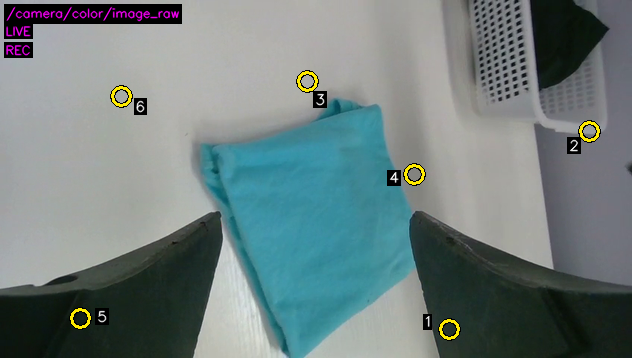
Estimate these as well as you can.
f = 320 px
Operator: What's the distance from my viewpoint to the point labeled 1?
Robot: 11 cm
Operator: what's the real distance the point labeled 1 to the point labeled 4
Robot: 35 cm
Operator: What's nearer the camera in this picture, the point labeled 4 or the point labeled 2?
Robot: the point labeled 4
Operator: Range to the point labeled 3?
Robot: 36 cm
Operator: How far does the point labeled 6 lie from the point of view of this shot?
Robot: 26 cm
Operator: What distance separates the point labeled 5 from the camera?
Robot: 6 cm
